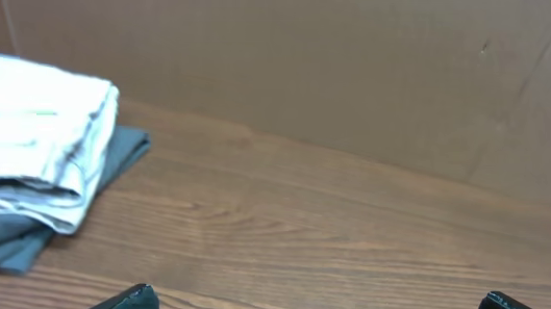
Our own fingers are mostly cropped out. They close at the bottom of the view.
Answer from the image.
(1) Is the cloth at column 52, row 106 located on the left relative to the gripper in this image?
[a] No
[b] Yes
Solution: b
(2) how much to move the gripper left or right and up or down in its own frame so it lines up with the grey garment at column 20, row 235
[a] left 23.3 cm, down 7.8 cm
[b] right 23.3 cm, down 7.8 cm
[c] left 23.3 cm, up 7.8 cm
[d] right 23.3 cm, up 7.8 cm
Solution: a
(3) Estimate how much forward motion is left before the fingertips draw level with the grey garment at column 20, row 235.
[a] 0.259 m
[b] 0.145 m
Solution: b
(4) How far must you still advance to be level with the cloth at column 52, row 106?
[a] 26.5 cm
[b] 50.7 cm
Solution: a
